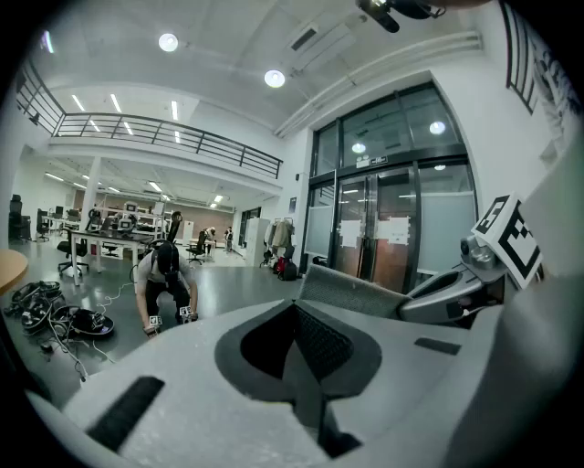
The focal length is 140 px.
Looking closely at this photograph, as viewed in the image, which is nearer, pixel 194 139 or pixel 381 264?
pixel 381 264

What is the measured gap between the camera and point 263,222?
4.729 m

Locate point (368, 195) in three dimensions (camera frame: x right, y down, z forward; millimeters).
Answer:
(1549, -737, 2512)

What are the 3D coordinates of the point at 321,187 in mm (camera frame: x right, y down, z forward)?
(834, -1207, 3634)

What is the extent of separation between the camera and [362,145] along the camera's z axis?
2.759m

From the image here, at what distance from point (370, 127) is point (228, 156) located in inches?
155.77

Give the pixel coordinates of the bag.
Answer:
(360, 291)

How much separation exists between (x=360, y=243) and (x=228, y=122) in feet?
17.034

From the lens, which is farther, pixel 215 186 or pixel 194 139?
pixel 215 186

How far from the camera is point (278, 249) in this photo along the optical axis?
405.8 cm

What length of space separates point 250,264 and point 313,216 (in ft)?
9.124

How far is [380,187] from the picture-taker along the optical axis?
2308mm

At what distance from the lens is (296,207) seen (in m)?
3.789

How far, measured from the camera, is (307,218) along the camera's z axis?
3.868 metres

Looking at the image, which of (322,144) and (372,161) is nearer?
(372,161)

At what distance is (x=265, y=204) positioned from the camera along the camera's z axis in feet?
17.993

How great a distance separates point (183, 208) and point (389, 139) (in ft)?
30.520

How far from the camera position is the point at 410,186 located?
1.870 metres
